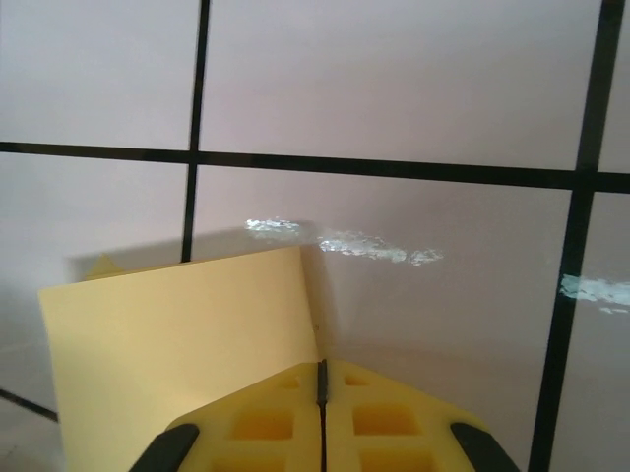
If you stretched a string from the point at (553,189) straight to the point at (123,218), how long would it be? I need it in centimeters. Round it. The distance is about 12 cm.
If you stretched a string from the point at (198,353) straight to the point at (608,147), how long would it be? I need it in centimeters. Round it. The distance is about 11 cm.
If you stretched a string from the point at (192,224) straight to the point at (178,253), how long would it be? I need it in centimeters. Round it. The distance is about 1 cm.
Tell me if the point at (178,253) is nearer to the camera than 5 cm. no
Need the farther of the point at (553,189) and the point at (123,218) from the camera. The point at (123,218).
